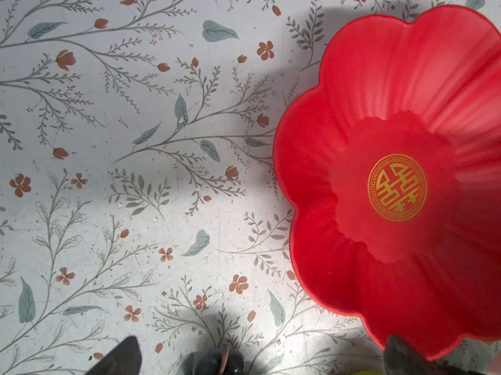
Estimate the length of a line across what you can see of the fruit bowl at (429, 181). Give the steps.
Real size ~ 23.6 cm
Edges: (401, 20), (457, 344)
Size in the image = sqrt((457 - 401)**2 + (344 - 20)**2) = 329 px
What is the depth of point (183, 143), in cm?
22.0
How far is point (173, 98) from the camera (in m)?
0.220
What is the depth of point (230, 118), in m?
0.225
